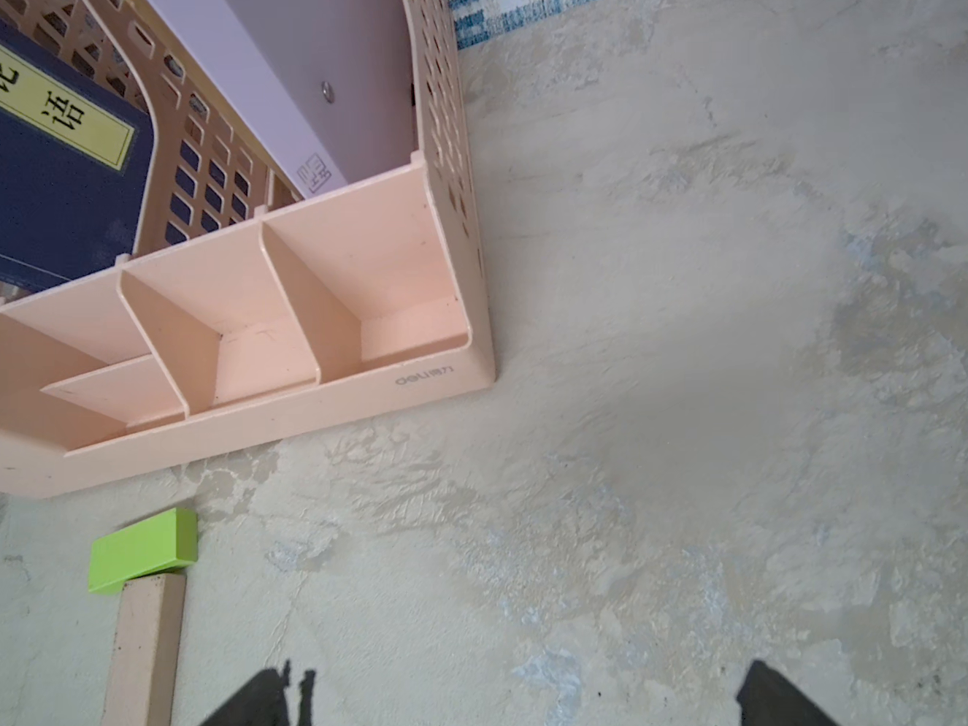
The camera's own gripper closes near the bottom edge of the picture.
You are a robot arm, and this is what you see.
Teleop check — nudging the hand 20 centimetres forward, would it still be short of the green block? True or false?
False.
